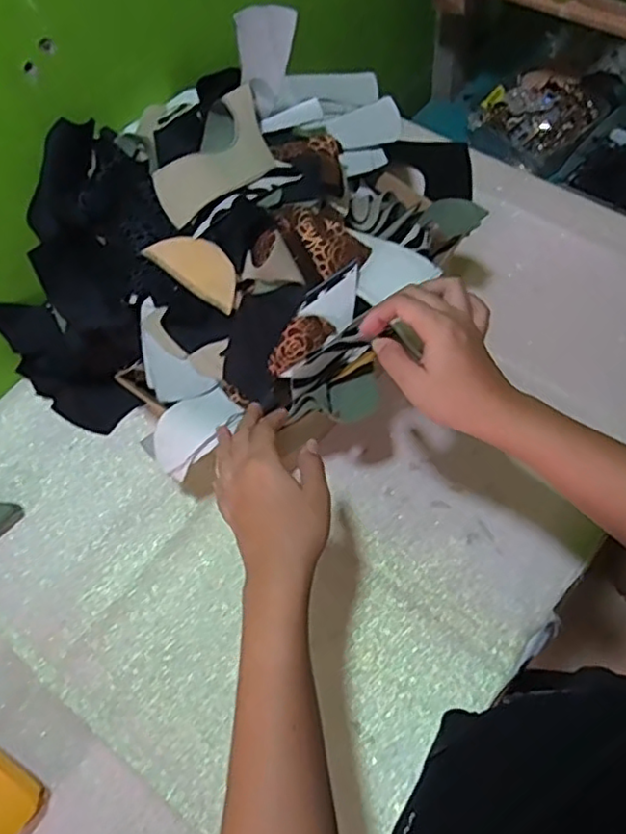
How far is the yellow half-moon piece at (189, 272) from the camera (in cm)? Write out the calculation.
Edge pixels: (146, 247), (231, 314)
Real size ≈ 9.7 cm
Size in pixels = √((231 − 146)² + (314 − 247)²) = 108 px
Focal length ≈ 630 px
Distance = focal length × real size / size in pixels = 630 × 9.7 / 108 = 56.6 cm
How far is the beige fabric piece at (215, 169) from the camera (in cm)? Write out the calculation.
Edge pixels: (155, 193), (259, 123)
Real size ≈ 11.5 cm
Size in pixels = √((259 − 155)² + (193 − 123)²) = 125 px
Distance = focal length × real size / size in pixels = 630 × 11.5 / 125 = 58.0 cm
